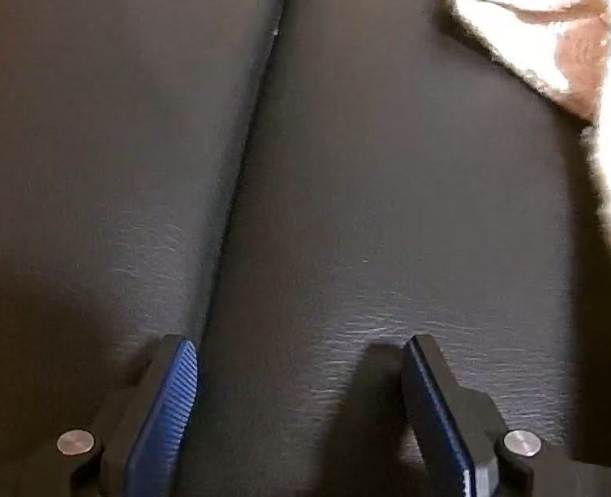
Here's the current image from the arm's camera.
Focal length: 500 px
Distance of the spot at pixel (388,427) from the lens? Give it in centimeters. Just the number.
12.5

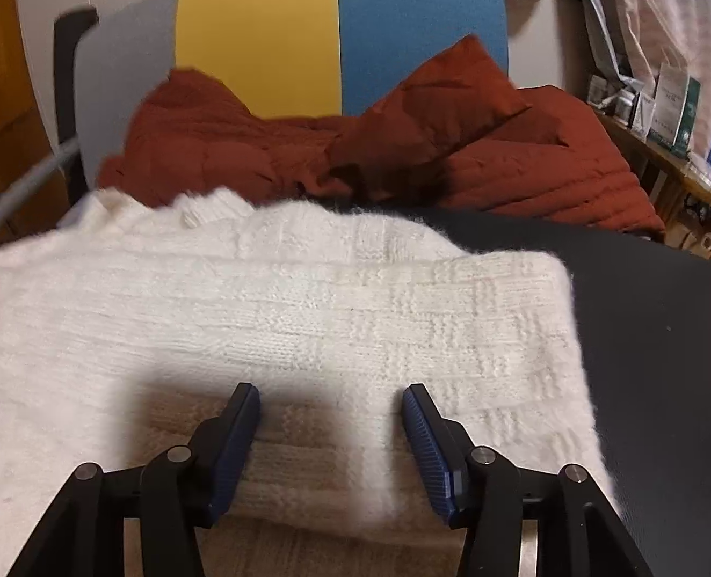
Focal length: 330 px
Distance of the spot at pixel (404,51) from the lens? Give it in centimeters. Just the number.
55.6

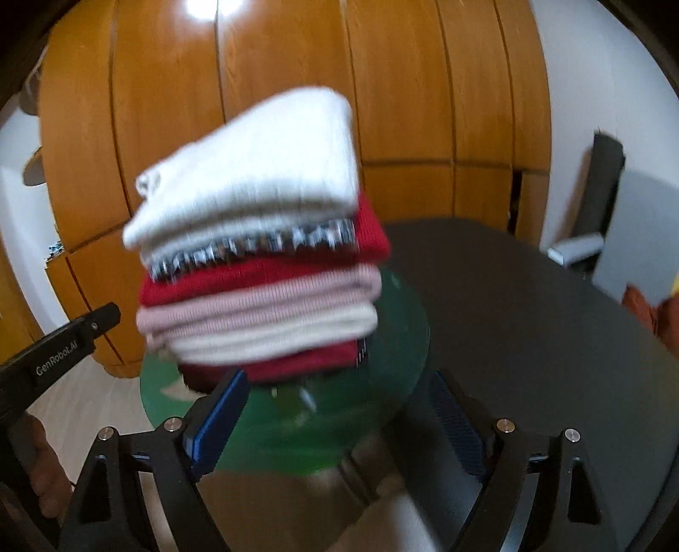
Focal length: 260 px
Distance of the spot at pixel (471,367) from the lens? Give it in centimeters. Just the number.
27.9

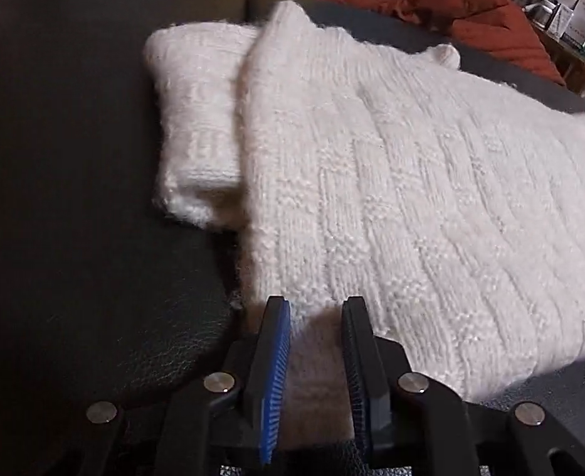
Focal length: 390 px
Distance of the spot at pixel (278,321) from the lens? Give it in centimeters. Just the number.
10.8

